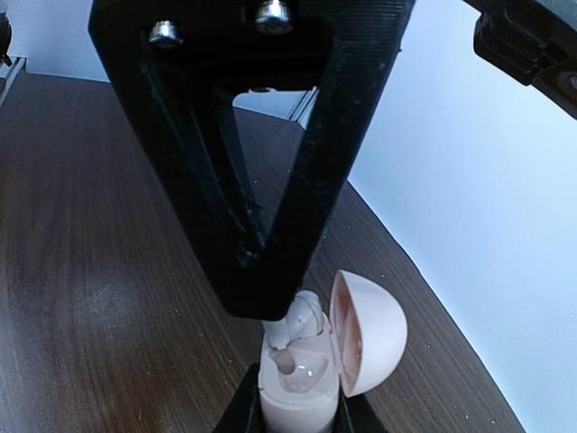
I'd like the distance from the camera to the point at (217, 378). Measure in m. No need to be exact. I'd estimate 0.24 m.
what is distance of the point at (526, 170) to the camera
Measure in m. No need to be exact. It's roughly 0.45 m from the lens.
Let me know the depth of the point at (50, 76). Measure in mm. Somewhere near 392 mm.
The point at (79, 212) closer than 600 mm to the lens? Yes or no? yes
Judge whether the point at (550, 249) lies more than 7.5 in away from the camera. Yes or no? yes
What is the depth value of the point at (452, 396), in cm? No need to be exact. 36 cm, roughly.
